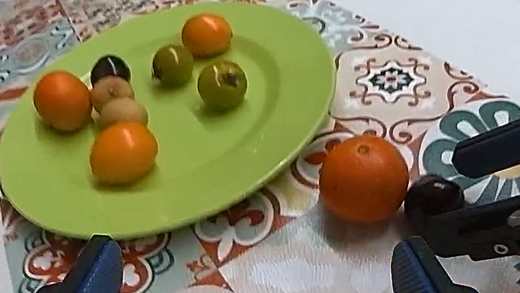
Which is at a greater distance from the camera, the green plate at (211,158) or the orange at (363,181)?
The green plate.
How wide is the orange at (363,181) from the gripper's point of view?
Roughly 3.7 cm.
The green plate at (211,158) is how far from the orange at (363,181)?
Roughly 8.9 cm.
